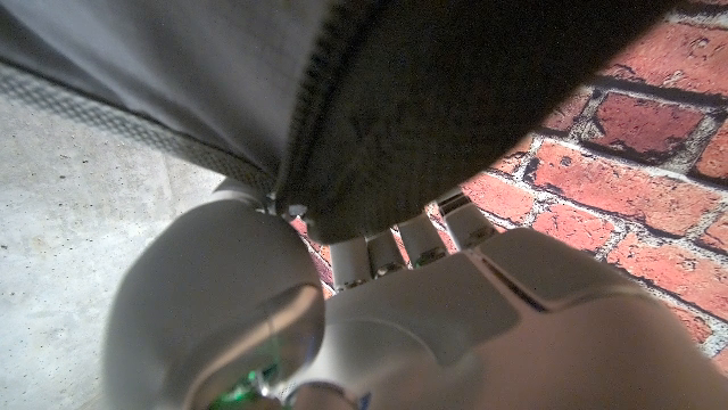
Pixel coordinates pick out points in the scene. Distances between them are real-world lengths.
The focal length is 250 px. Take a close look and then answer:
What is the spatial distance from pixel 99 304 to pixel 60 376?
0.240 meters

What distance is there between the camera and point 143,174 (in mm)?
769

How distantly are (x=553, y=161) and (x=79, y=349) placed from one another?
1.359m

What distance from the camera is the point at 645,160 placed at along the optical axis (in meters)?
0.309

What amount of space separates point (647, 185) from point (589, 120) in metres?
0.098

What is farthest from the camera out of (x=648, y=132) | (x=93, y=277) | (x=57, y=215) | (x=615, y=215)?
(x=93, y=277)

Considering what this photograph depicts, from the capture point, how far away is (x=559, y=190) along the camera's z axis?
0.368 meters

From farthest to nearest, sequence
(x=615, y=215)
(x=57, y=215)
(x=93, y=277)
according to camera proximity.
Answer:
(x=93, y=277) → (x=57, y=215) → (x=615, y=215)

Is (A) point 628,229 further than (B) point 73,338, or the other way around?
(B) point 73,338

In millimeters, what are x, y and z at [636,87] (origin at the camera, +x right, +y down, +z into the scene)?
(332, -136, 302)

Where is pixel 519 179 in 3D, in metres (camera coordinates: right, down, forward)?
(0.250, -0.046, 0.394)

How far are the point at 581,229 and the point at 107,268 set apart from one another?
3.933 ft

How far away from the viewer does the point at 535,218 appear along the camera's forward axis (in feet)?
1.312

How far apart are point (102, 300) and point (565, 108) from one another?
4.155ft

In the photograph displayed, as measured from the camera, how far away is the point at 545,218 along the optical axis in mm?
391

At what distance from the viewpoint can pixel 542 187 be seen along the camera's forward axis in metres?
0.379

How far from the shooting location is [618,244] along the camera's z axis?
0.348 metres

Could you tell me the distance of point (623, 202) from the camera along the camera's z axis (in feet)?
1.083

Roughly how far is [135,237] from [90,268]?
12.8 cm

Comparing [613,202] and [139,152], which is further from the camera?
[139,152]

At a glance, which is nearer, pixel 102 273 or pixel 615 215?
pixel 615 215

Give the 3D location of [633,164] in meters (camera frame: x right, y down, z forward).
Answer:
(0.343, -0.054, 0.316)

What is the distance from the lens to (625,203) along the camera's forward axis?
1.083 ft
